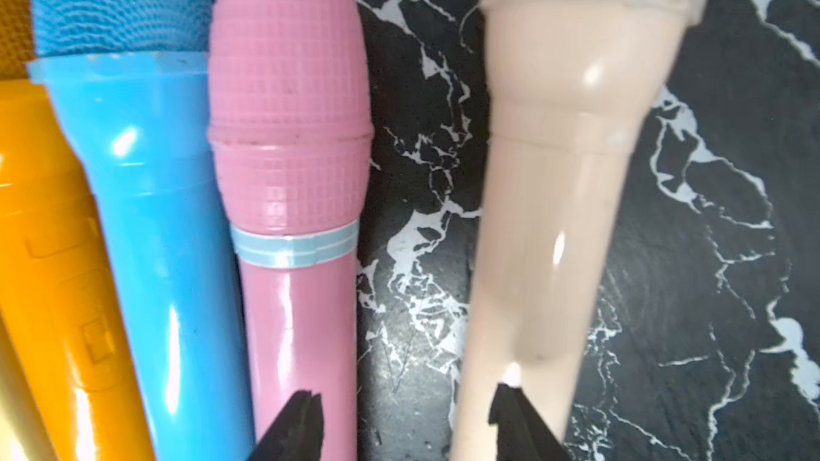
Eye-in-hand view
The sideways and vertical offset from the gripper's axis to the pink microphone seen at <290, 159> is 3.0 centimeters to the left and 4.6 centimeters up.
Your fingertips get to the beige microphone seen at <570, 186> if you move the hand 3.8 centimeters to the right, 4.2 centimeters up and 2.5 centimeters forward.
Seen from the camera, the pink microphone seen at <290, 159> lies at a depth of 10.1 centimeters.
